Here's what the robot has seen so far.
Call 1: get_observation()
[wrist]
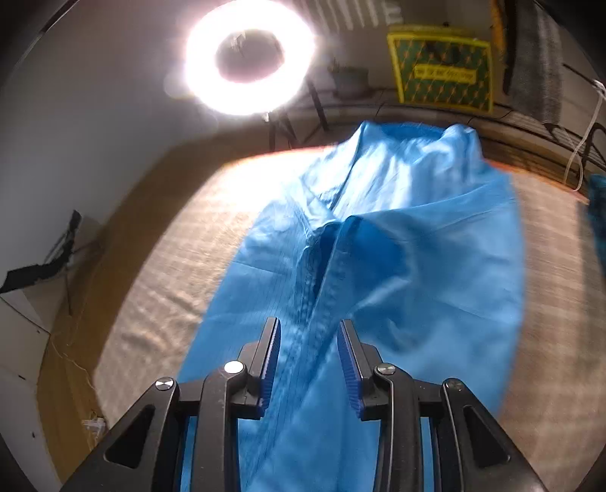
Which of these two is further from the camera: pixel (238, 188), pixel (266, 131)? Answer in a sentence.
Between pixel (238, 188) and pixel (266, 131), the one lying at greater depth is pixel (266, 131).

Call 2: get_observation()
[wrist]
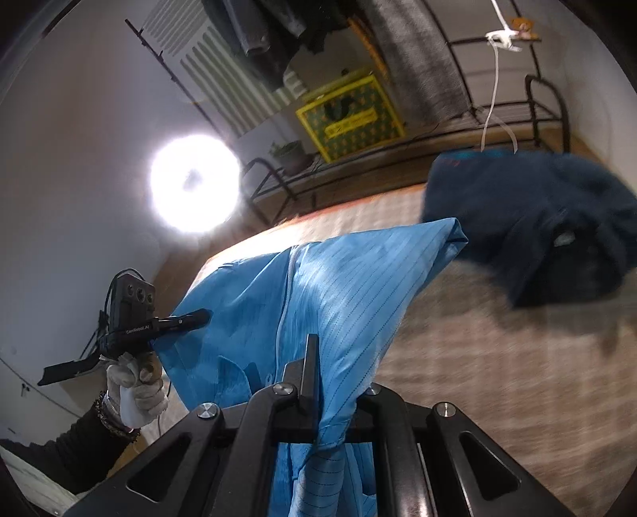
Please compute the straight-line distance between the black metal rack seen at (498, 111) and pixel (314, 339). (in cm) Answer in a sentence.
The distance from the black metal rack seen at (498, 111) to pixel (314, 339) is 109.3 centimetres.

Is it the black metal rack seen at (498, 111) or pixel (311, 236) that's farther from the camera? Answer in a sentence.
Of the black metal rack seen at (498, 111) and pixel (311, 236), the more distant from the viewpoint is the black metal rack seen at (498, 111).

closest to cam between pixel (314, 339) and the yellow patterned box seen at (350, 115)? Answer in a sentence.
Pixel (314, 339) and the yellow patterned box seen at (350, 115) differ in depth, and the closer of them is pixel (314, 339).

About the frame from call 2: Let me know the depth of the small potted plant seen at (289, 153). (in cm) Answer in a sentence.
From the lens, the small potted plant seen at (289, 153) is about 104.4 centimetres away.

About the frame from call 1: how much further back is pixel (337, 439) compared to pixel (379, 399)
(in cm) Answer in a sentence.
The additional distance from the camera to pixel (337, 439), beyond pixel (379, 399), is 6.8 centimetres.

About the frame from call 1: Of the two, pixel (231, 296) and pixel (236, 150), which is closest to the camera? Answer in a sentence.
Comparing pixel (231, 296) and pixel (236, 150), the smaller distance from the camera belongs to pixel (231, 296).

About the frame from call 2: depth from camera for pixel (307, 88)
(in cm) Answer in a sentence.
The camera sees pixel (307, 88) at a depth of 77.2 centimetres.

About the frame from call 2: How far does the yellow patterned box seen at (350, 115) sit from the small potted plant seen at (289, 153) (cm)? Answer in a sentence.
The real-world distance between the small potted plant seen at (289, 153) and the yellow patterned box seen at (350, 115) is approximately 38.0 centimetres.

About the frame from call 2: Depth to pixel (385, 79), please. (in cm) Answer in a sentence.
The distance from the camera to pixel (385, 79) is 62.9 centimetres.

